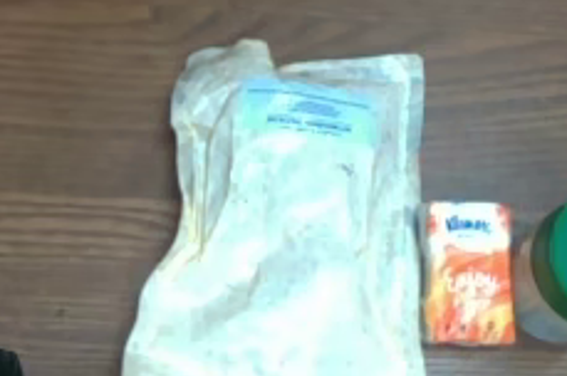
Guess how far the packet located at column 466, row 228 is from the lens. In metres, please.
The camera is 0.441 m from the packet located at column 466, row 228.
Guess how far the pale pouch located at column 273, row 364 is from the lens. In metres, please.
The camera is 0.403 m from the pale pouch located at column 273, row 364.
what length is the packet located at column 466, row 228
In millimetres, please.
About 75 mm, I think.
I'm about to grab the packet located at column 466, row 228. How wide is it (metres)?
Looks like 0.047 m.
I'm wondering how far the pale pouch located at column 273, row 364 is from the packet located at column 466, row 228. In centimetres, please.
Around 12.4 cm.
